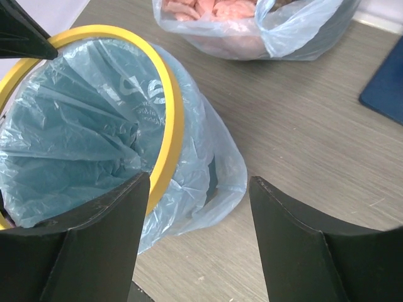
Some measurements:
[request] Can you measure the surface at 331,228 to the bag at pixel 76,126?
a) 37.3 centimeters
b) 76.4 centimeters
c) 156.7 centimeters
[reply] a
[request] How far from the camera would you say the bag at pixel 76,126 is?
a) 36.2 centimeters
b) 54.9 centimeters
[reply] a
[request] how much farther is the surface at 171,129 compared to the surface at 331,228
a) 29.5 centimeters
b) 41.4 centimeters
c) 14.9 centimeters
d) 21.0 centimeters
[reply] c
[request] Could you estimate how far the surface at 195,213 is from the camera?
a) 124.1 centimeters
b) 244.3 centimeters
c) 63.0 centimeters
d) 32.0 centimeters
[reply] d
[request] What's the camera depth reading for the surface at 197,238?
a) 48.4 centimeters
b) 25.8 centimeters
[reply] a
[request] Taking 4 centimeters as the threshold, is the surface at 286,235 beyond it from the camera?
a) No
b) Yes
[reply] b
